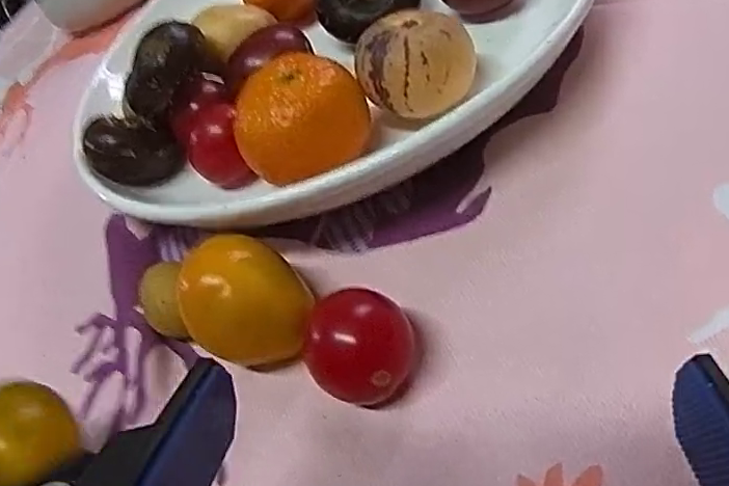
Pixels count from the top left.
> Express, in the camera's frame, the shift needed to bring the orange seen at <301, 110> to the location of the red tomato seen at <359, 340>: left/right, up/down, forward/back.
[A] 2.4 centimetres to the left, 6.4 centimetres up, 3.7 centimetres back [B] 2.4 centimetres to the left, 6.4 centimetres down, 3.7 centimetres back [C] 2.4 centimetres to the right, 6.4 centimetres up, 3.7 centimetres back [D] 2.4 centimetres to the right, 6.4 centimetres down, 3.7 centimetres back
[D] 2.4 centimetres to the right, 6.4 centimetres down, 3.7 centimetres back
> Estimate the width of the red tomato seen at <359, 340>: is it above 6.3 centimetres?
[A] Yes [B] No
[B] No
